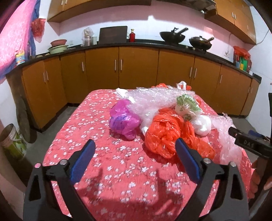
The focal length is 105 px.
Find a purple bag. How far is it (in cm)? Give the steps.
Location: (124, 119)
Endpoints: (118, 135), (130, 102)
Size in pixels = √((130 - 118)² + (135 - 102)²) = 35 px
Real size ≈ 7.6 cm
Depth = focal length · real size / size in pixels = 105 · 7.6 / 35 = 22.8 cm
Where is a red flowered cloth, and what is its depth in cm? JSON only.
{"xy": [95, 122], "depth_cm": 27.9}
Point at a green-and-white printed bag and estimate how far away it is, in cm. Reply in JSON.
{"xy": [187, 103], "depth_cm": 18.1}
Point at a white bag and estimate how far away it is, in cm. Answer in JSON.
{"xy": [203, 125], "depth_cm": 21.8}
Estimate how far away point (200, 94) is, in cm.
103.4
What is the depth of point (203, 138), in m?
0.233
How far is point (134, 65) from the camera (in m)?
0.943
